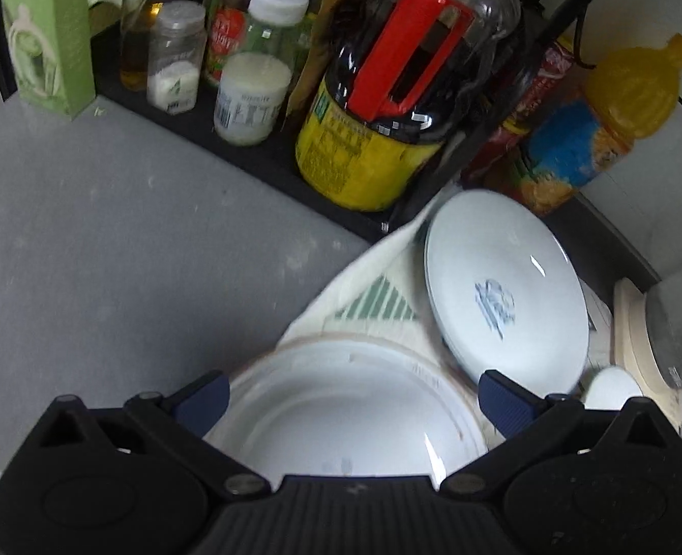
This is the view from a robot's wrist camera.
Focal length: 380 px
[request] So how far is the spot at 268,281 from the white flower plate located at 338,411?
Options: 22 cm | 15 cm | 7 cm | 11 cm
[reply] 11 cm
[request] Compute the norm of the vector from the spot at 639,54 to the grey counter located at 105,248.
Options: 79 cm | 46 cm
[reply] 46 cm
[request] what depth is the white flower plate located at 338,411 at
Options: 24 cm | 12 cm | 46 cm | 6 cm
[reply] 24 cm
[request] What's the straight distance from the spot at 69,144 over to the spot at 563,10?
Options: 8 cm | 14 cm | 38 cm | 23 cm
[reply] 38 cm
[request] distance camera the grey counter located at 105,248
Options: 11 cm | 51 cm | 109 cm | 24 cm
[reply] 24 cm
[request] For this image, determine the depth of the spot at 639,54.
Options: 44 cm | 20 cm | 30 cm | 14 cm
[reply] 20 cm
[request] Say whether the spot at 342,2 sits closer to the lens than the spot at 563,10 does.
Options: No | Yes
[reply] No
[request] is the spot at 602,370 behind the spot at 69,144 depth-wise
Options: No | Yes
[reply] Yes
